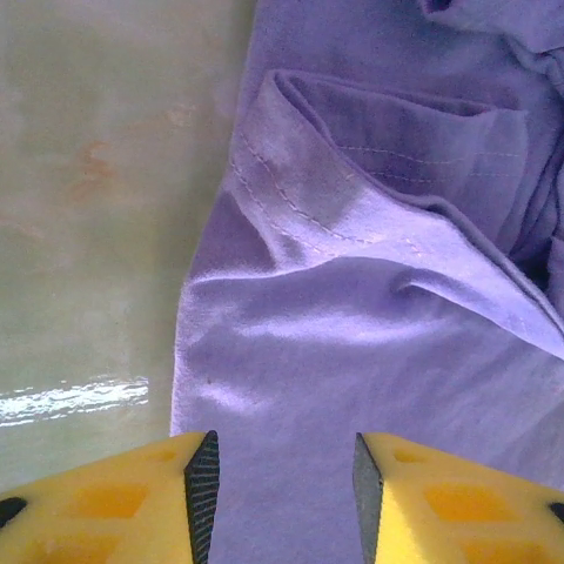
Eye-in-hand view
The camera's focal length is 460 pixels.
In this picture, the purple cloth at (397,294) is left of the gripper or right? right
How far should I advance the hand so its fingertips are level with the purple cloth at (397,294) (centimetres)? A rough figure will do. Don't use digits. six centimetres
